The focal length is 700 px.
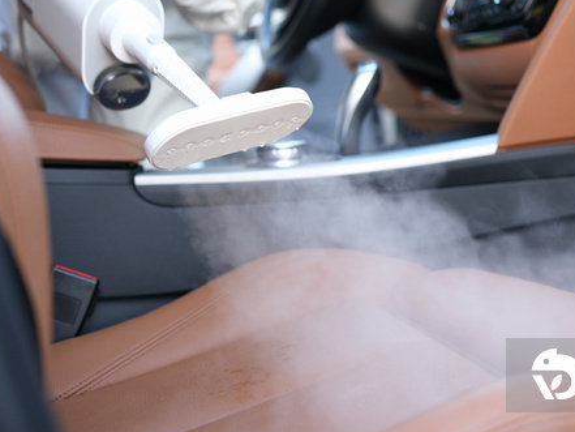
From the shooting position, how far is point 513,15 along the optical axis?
1.09m

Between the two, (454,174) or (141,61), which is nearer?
(141,61)

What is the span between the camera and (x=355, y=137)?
127cm

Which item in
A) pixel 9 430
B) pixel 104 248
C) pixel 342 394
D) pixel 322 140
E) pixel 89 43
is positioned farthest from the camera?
pixel 322 140

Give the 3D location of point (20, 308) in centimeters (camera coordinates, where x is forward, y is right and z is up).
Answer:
(38, -14, -5)

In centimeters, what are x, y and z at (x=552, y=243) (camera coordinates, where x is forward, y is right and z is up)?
(106, 41, -4)

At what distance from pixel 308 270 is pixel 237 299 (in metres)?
0.10

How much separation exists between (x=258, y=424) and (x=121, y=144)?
0.46 meters

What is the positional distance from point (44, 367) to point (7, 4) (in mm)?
980

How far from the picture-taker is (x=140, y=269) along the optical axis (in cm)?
96

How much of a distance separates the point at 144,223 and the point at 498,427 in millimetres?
585

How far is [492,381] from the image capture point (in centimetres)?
58

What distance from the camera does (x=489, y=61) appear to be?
1.23 metres

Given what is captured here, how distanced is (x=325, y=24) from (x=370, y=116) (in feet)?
2.21

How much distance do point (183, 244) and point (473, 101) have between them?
0.77 meters

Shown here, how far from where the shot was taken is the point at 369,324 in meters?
0.78

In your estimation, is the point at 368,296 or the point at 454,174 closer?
the point at 368,296

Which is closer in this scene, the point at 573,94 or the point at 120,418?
the point at 120,418

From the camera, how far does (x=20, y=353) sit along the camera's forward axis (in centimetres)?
32

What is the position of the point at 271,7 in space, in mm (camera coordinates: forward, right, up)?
(1522, -35, 462)

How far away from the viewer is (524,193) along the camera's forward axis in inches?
40.6

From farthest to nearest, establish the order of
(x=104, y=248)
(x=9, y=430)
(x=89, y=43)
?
(x=104, y=248), (x=89, y=43), (x=9, y=430)

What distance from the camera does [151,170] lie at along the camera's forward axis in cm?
97
